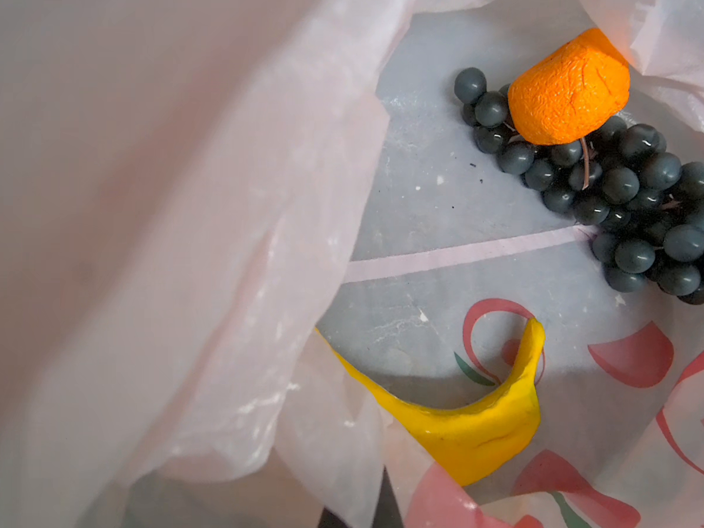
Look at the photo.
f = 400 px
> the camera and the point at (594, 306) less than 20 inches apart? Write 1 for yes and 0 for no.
1
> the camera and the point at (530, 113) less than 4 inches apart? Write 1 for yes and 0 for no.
0
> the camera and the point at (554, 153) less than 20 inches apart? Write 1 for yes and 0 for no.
1
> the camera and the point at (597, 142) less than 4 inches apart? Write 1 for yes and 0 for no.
0
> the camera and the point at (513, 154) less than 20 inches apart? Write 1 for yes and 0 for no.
1
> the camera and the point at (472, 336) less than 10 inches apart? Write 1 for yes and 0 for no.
1
